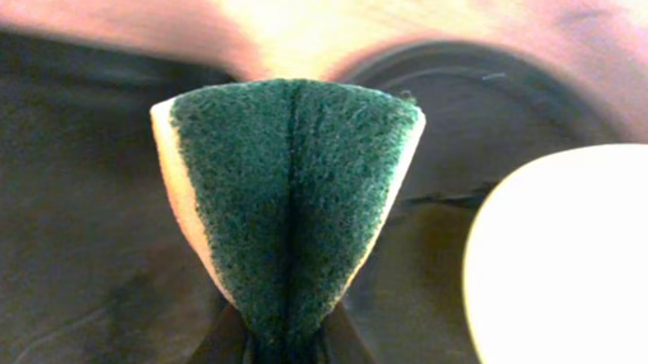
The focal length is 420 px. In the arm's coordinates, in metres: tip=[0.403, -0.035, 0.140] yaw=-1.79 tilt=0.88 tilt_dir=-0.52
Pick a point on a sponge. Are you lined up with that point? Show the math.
Sponge: at (285, 152)
Going straight down, the gripper lands at: (189, 306)
Error right in the image ~ -0.006 m (measured in the arm's xy plane; from this camera angle, the point appears right of the landing spot)
Error up in the image ~ 0.027 m
Image right, in the arm's axes = (cos(yaw), sin(yaw)) = (cos(-1.79), sin(-1.79)) = (-0.217, -0.976)
Image up, in the arm's axes = (-sin(yaw), cos(yaw)) = (0.976, -0.217)
Move = error right * image right + error up * image up = -0.006 * (-0.217, -0.976) + 0.027 * (0.976, -0.217) = (0.028, 0.000) m
Target = tip + move = (0.403, -0.035) + (0.028, 0.000) = (0.431, -0.035) m
Length of the move = sqrt(0.028**2 + 0.000**2) = 0.028 m
Lined up (within 0.02 m)? 0.028 >= 0.02, so no
